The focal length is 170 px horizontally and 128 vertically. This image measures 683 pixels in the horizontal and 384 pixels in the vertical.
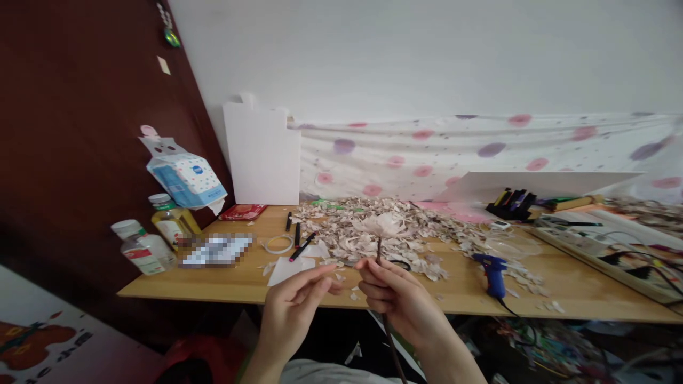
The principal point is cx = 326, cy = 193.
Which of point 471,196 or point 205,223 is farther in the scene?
point 471,196

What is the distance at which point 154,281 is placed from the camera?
15.65 inches

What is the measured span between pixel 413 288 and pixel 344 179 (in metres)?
0.673

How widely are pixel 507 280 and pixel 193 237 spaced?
917 millimetres

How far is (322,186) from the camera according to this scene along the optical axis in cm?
85.2

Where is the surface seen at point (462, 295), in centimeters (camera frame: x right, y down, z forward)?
(31.2, 31.2, 38.7)

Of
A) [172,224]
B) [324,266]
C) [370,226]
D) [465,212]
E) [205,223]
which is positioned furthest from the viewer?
[465,212]

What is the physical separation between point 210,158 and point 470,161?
43.60 inches

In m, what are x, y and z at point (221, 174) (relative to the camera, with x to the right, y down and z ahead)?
(-0.458, -0.105, 0.735)

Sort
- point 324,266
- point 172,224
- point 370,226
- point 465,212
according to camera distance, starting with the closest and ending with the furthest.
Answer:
point 324,266 < point 370,226 < point 172,224 < point 465,212

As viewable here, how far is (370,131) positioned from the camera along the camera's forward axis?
0.697 metres

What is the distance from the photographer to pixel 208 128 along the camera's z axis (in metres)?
0.645

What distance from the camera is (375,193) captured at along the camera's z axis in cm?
89.2

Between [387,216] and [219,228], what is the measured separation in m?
0.659

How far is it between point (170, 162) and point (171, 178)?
0.062 m

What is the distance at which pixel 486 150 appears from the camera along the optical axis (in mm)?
723

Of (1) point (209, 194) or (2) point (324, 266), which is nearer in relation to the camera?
(2) point (324, 266)

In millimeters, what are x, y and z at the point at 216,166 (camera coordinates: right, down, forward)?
(-458, -144, 701)

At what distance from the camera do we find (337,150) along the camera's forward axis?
0.744 m

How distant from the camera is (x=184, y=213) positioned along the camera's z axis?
0.521 meters

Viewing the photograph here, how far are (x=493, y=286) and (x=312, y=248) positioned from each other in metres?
0.451

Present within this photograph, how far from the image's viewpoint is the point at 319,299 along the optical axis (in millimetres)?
203

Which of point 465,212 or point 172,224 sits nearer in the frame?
point 172,224
